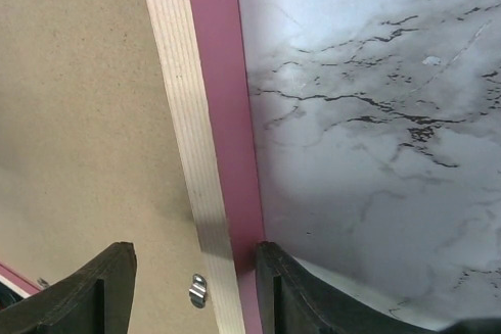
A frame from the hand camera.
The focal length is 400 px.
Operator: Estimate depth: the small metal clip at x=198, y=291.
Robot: 7.2 inches.
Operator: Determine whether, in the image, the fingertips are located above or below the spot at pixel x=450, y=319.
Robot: Above.
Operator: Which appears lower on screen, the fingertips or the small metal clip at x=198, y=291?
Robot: The small metal clip at x=198, y=291.
